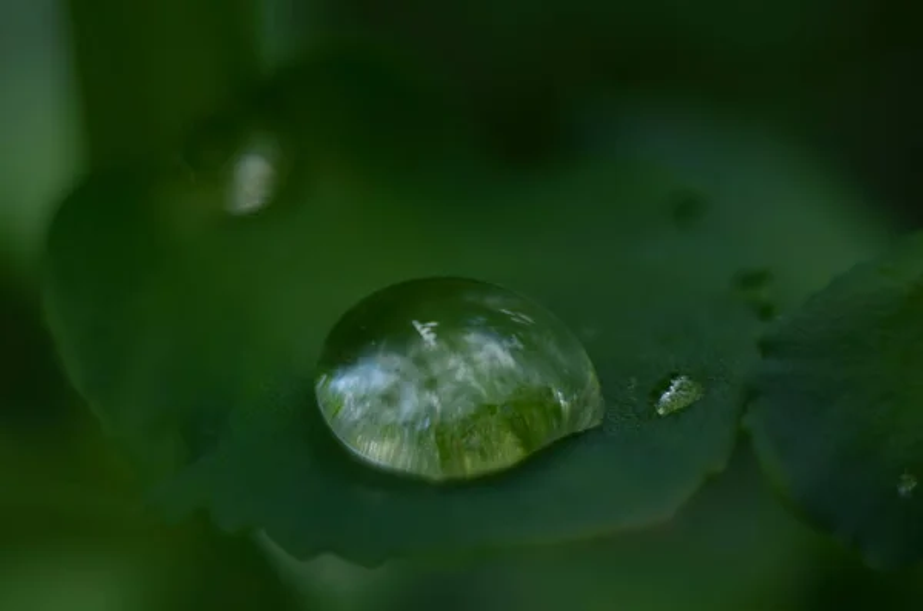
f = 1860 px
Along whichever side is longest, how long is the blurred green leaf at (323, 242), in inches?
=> 0.8in
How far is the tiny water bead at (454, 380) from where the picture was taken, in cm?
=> 4.4cm
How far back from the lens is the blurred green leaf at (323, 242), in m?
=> 0.051m
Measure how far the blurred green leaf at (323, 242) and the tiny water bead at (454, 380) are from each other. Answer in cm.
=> 0.9cm
